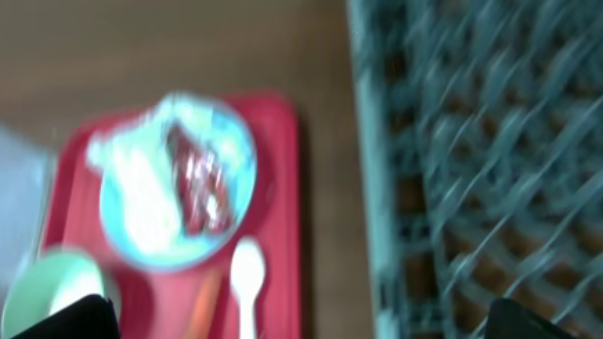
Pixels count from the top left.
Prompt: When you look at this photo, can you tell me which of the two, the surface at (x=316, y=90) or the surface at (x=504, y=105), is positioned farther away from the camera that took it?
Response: The surface at (x=316, y=90)

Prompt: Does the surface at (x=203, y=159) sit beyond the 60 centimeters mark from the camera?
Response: No

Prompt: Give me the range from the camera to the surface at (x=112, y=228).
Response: Approx. 48.1 centimeters

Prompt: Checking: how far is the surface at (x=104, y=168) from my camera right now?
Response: Approx. 48.0 centimeters

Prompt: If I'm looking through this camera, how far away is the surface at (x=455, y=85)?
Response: Approx. 43.6 centimeters

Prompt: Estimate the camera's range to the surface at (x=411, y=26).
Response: Approx. 47.0 centimeters

